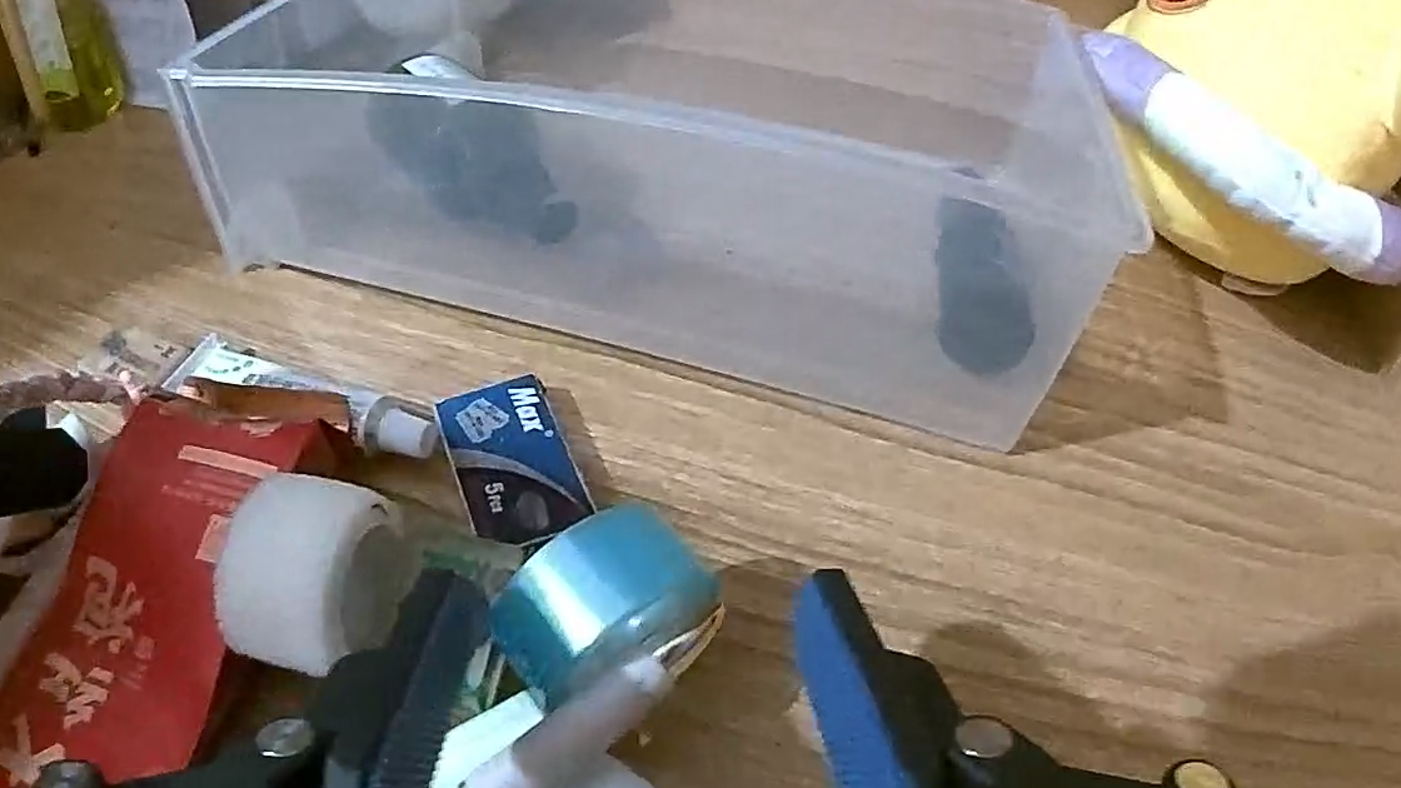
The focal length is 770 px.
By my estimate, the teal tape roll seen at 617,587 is 12.4 cm from the camera.
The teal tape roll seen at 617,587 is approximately 2.4 cm in width.
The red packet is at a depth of 12.5 cm.
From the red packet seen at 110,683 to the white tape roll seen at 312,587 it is 5.8 cm.
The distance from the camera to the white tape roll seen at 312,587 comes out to 12.3 cm.
